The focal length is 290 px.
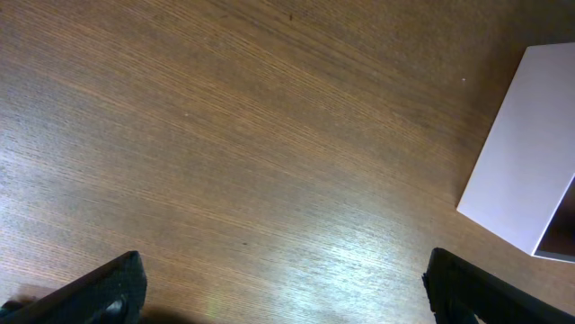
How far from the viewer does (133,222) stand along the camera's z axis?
27.6cm

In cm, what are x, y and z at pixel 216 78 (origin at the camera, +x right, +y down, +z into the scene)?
(-6.2, -7.3, 25.2)

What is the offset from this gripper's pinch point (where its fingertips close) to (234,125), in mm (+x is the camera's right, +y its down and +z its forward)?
(-49, -68, 172)

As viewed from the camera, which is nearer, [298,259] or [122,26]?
[122,26]

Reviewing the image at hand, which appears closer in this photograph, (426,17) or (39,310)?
(39,310)

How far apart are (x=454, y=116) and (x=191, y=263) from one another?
315mm

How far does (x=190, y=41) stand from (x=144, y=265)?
0.218 metres

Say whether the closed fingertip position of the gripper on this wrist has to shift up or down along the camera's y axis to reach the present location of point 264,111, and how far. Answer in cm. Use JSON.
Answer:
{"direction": "up", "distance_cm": 8.1}

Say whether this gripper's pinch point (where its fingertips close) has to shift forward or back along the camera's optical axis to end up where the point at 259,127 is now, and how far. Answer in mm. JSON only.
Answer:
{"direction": "forward", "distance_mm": 177}

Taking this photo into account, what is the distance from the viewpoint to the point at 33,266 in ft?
0.886

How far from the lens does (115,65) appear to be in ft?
0.769

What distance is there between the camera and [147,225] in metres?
0.279

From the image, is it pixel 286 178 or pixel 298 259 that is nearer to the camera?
pixel 286 178

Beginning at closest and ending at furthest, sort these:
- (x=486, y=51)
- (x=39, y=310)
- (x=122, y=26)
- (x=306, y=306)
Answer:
(x=39, y=310), (x=122, y=26), (x=486, y=51), (x=306, y=306)

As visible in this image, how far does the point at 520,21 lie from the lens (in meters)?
0.291

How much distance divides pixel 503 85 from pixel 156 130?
1.158ft

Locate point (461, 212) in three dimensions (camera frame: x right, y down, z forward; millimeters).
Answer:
(207, 60, 347)

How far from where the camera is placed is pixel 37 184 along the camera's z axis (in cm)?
25.0

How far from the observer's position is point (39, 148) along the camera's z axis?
0.794 feet

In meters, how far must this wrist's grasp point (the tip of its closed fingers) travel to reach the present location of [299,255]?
0.237

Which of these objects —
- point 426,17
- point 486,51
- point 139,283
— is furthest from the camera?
point 486,51

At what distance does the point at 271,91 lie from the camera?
264mm

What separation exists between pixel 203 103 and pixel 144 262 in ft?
0.557

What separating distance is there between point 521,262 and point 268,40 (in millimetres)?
438

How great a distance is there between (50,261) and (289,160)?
0.245m

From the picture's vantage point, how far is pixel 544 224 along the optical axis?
9.37 inches

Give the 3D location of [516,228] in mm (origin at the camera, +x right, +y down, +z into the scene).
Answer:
(200, 57, 253)
